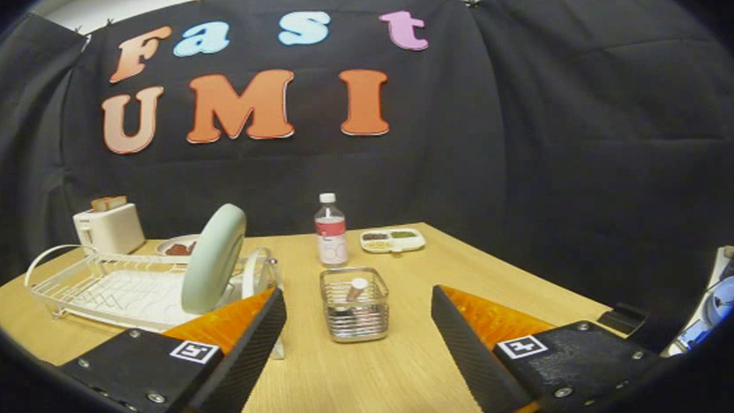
Tell me the depth offset from the basket at (355, 304) to pixel (587, 185). Give it in centimeters.
about 39.6 cm

Tell me the depth offset from the plate at (213, 259) to pixel (284, 40). Give it in centimeters.
about 50.7 cm

Tell me the depth offset from the bottle at (331, 230) to pixel (297, 246). Give it in centimeters.
about 19.2 cm

